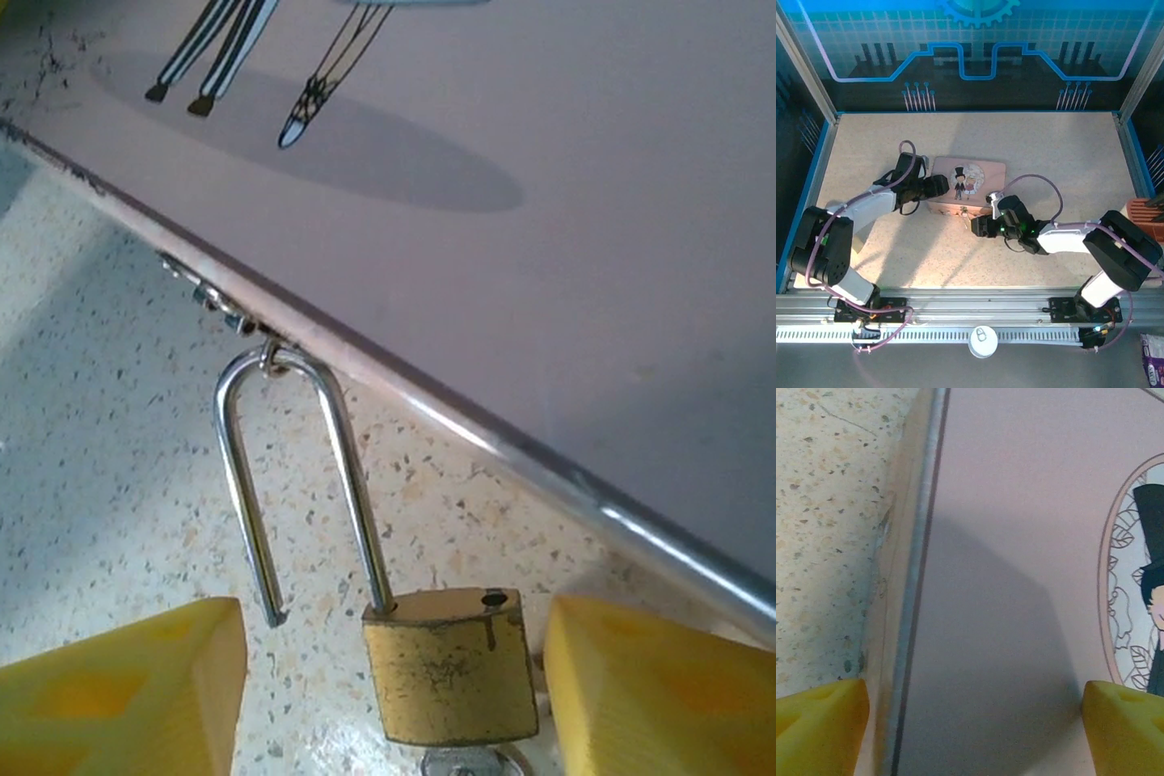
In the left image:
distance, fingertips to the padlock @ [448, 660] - 1 centimetre
